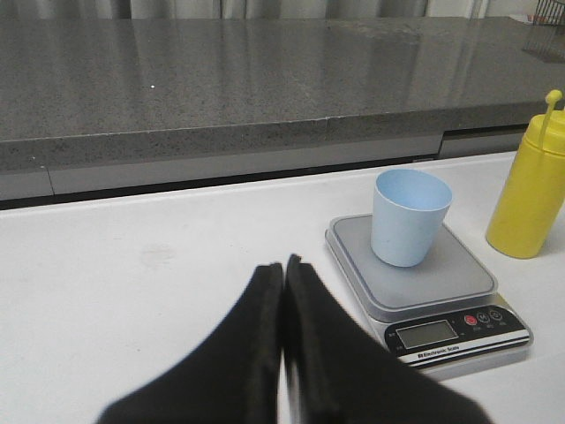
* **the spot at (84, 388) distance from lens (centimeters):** 36
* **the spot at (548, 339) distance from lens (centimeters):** 43
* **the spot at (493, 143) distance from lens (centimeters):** 76
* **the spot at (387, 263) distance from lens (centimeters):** 46
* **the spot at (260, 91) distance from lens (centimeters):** 68
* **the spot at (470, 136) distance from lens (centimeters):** 73
